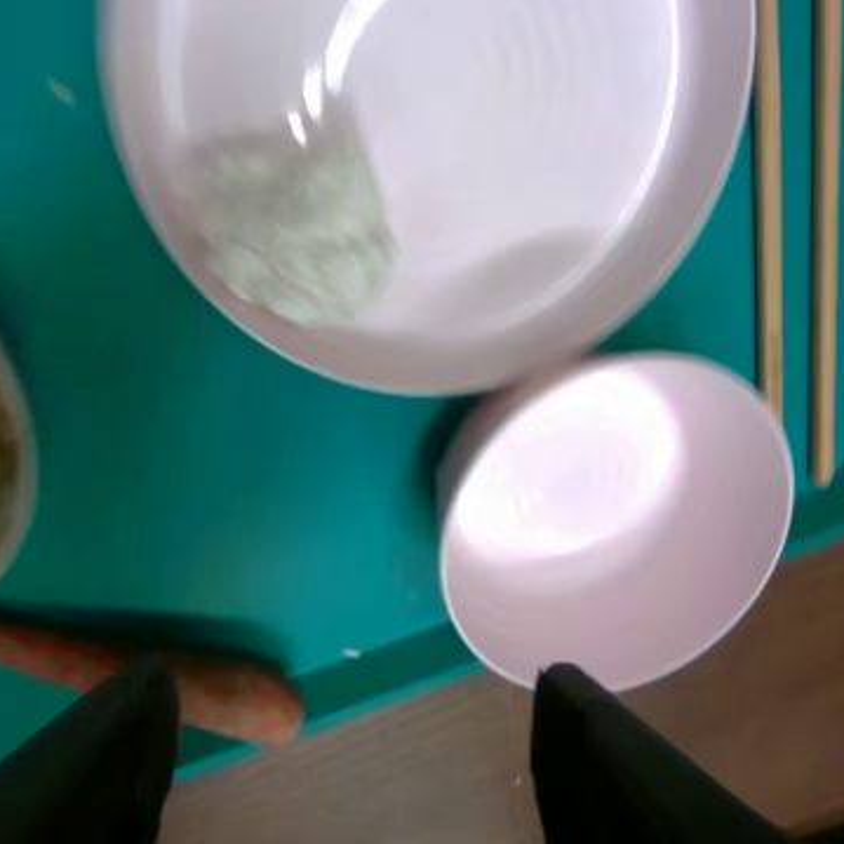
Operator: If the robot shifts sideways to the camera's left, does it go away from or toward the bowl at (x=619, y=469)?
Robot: away from
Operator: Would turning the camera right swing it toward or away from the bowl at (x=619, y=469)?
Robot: toward
